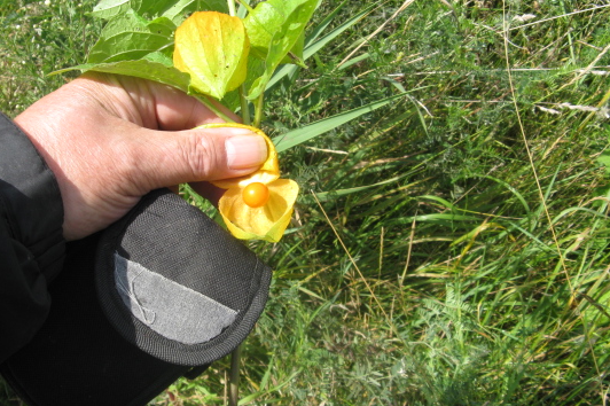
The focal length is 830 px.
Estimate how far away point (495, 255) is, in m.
0.571
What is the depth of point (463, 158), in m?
0.554
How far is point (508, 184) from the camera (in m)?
0.570
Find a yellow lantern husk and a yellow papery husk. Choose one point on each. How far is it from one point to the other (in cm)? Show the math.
Yellow lantern husk: at (262, 216), depth ≈ 41.6 cm
Yellow papery husk: at (212, 52), depth ≈ 38.6 cm
Gap in the image plane ≈ 7.9 cm
Depth gap = 41.6 − 38.6 = 3.0 cm
Distance = √(gap in the image plane² + depth gap²) = √(7.9² + 3.0²) = 8.5 cm
